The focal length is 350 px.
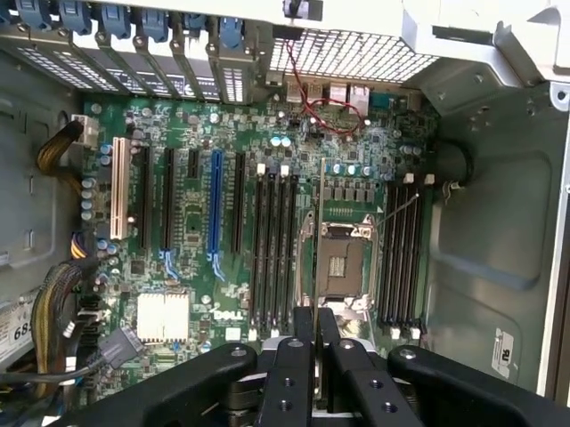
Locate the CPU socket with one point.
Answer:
(342,262)

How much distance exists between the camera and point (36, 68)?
241 mm

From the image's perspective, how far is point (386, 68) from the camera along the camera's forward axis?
0.861 feet

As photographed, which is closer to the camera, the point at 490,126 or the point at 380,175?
the point at 490,126

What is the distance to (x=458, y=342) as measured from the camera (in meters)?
0.30

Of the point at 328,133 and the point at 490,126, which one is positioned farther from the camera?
the point at 328,133

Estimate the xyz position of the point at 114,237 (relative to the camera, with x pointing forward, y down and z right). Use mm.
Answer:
(300, 17, -146)

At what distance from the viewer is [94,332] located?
311 mm

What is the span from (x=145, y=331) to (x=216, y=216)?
122mm

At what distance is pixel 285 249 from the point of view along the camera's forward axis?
329 mm

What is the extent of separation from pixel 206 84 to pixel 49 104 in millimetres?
122

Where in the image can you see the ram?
(320, 223)

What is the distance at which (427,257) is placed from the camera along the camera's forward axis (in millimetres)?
348

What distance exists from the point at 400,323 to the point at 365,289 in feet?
0.17

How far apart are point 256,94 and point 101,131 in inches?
5.48

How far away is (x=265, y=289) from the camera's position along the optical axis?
0.33 meters

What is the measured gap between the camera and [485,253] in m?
0.27

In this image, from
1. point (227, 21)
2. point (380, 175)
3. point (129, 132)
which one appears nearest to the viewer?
point (227, 21)

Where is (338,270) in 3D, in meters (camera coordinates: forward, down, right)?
(0.338, 0.051, 0.053)
